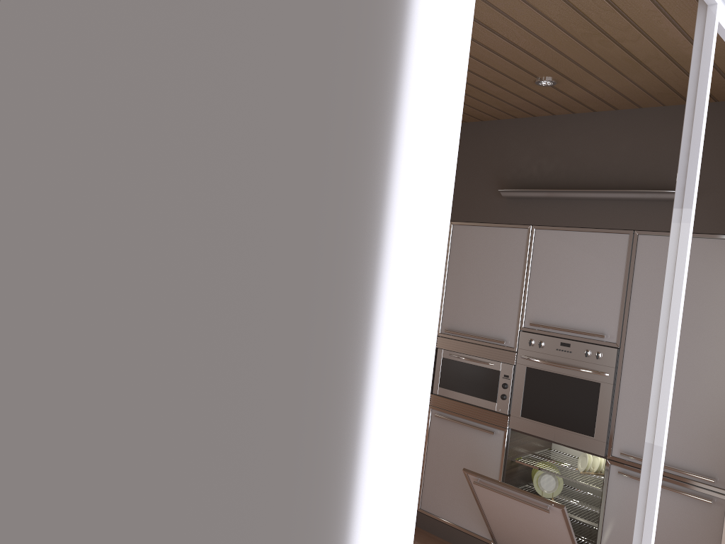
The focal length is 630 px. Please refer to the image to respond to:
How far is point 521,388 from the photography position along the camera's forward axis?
12.2 ft

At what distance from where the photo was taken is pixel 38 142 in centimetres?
45

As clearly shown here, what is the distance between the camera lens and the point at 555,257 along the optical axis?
143 inches

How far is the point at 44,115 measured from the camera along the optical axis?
1.47 ft

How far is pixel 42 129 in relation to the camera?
45 centimetres

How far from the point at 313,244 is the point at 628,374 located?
3096mm

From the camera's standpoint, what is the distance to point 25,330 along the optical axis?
0.45 metres

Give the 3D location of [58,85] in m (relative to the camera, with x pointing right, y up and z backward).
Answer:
(-0.22, 0.13, -0.45)

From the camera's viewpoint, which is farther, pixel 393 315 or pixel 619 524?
pixel 619 524

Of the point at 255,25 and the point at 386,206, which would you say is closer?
the point at 255,25

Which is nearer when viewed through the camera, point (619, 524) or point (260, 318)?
point (260, 318)

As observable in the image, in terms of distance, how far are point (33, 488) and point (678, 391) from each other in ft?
10.7

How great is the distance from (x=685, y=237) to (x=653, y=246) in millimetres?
1798

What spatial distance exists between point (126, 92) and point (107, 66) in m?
0.02

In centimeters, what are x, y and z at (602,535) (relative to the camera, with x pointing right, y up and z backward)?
(128, -141, -336)

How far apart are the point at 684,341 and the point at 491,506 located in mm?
1366

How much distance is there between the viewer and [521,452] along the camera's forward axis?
3.91 meters

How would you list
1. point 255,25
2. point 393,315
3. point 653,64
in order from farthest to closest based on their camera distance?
point 653,64
point 393,315
point 255,25

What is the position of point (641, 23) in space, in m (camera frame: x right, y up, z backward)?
(1.01, 0.90, -2.28)

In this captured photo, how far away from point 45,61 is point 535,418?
358 centimetres

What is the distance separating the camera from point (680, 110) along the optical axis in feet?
10.5

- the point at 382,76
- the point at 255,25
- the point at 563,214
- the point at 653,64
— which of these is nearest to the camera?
the point at 255,25

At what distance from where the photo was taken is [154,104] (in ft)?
1.66
